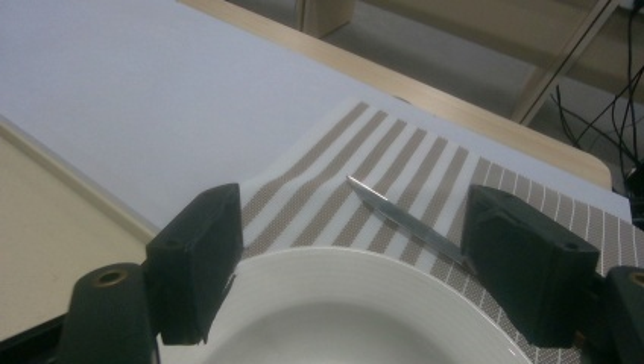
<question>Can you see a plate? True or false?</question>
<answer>true</answer>
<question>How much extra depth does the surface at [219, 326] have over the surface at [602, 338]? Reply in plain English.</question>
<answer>Something like 104 millimetres.</answer>
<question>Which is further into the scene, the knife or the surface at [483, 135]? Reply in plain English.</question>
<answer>The surface at [483, 135] is the more distant one.</answer>
